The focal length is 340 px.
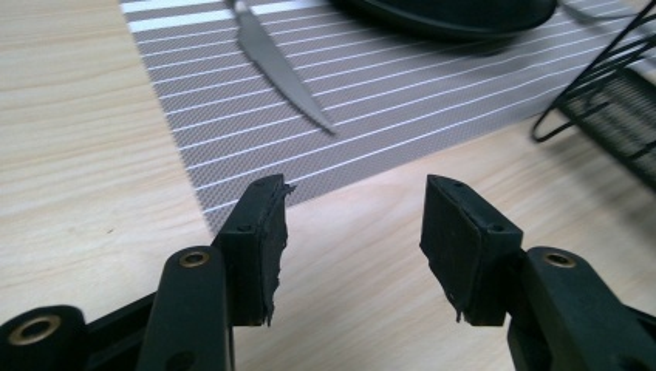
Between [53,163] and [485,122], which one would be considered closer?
[53,163]

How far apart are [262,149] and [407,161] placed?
0.08 m

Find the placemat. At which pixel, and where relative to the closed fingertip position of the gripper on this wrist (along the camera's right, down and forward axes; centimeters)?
(403, 93), offset (3.8, -6.6, 9.8)

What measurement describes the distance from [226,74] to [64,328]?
16.9 centimetres

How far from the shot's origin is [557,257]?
0.07 m

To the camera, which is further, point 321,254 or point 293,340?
point 321,254

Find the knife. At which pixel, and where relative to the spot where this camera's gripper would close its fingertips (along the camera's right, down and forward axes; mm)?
(279,62), offset (-40, -84, 96)

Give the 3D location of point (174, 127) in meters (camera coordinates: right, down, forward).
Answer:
(-0.079, -0.030, 0.171)

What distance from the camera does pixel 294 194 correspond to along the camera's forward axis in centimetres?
16.0

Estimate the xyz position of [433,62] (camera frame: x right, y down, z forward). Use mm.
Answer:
(75, -87, 236)

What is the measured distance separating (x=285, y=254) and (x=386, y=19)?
0.18m

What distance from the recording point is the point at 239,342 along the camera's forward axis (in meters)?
0.12

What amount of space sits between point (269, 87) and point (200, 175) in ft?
0.23

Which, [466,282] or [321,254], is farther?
[321,254]

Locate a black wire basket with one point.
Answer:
[611, 99]

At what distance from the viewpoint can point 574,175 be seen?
19.4 centimetres

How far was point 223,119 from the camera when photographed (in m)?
0.18

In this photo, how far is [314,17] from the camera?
0.24 meters

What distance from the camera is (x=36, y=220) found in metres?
0.14

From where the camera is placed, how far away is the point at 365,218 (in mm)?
158
